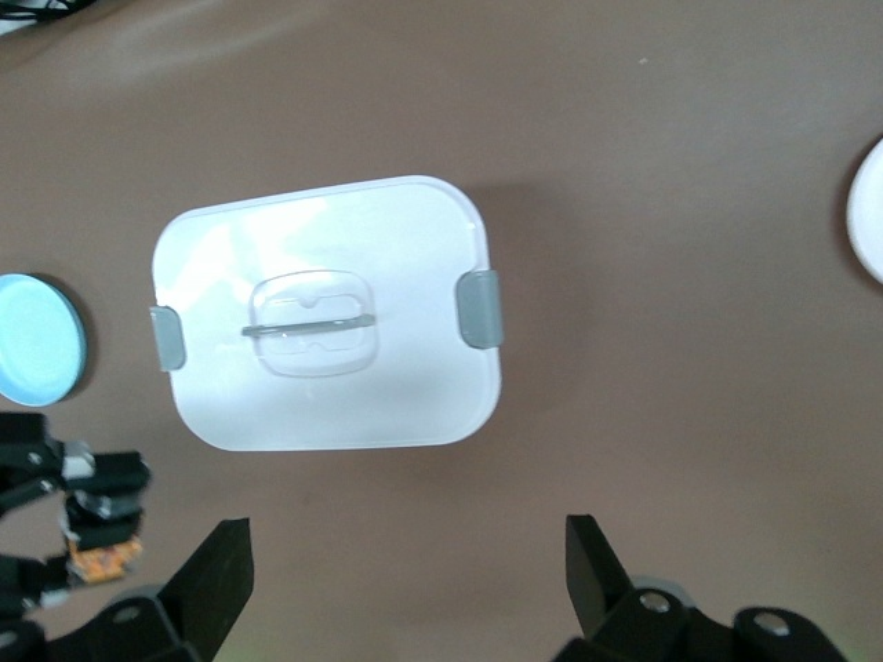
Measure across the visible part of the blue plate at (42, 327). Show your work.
Physical size ~ 17.5 cm
Edge pixels: (43, 282), (43, 404)
Size in the image = 404 - 282 = 122 px
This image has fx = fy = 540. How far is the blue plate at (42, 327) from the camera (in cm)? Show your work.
Distance = focal length * physical size / size in the image = 540 * 17.5 / 122 = 77.5 cm
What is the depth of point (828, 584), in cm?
57.9
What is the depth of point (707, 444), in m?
0.585
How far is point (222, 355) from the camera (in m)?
0.518
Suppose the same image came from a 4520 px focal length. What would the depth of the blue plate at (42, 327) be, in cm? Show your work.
Distance = focal length * physical size / size in the image = 4520 * 17.5 / 122 = 648.4 cm
